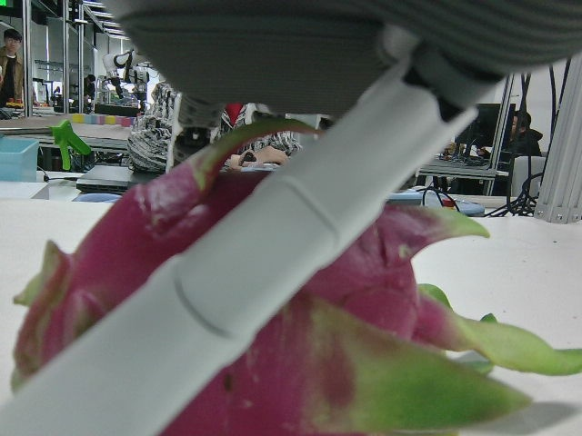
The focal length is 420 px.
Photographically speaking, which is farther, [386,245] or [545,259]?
[545,259]

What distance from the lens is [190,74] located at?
3.71 inches

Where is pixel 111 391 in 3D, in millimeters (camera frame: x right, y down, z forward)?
(-27, 26, 63)

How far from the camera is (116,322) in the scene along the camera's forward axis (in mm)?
68

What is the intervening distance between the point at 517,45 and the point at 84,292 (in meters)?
0.10

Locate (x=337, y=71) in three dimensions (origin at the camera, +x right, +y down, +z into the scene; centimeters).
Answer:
(1.0, -3.1, 9.1)

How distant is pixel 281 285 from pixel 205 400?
0.04m

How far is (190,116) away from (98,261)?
0.254 feet

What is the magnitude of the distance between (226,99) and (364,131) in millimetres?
43

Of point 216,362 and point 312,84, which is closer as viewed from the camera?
point 216,362

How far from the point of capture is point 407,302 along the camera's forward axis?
0.327 ft

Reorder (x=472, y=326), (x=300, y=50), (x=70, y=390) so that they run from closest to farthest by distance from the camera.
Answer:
1. (x=70, y=390)
2. (x=300, y=50)
3. (x=472, y=326)

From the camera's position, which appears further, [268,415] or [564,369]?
[564,369]

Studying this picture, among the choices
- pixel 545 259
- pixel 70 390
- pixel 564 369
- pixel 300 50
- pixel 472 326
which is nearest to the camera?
pixel 70 390

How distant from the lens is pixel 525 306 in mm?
315

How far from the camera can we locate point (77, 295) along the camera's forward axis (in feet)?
0.30

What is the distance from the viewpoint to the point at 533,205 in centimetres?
85.0

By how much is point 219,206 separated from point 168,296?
3.6 centimetres

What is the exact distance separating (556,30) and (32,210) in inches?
18.76

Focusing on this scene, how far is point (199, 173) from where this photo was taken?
100mm

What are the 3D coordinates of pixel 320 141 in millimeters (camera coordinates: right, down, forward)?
(5, -13, 75)

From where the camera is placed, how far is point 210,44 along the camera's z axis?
0.08m

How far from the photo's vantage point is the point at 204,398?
89 millimetres
